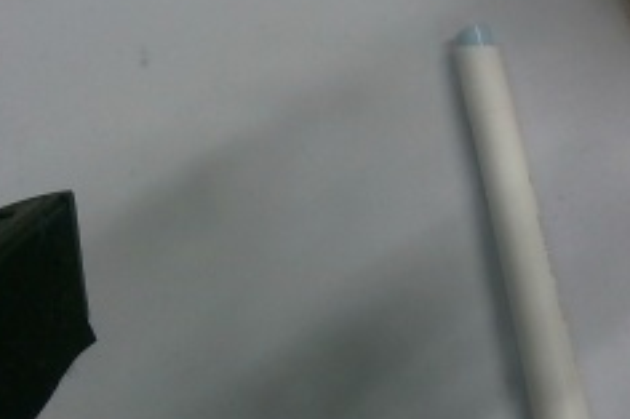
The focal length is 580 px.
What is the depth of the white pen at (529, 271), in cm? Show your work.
Real size ≈ 1.3 cm
Edges: (500, 278), (549, 267)
Size in pixels = √((549 - 500)² + (278 - 267)²) = 50 px
Distance = focal length · real size / size in pixels = 580 · 1.3 / 50 = 15.1 cm
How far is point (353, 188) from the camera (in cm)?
17.2
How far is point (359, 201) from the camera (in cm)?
17.1
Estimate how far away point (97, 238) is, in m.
0.180
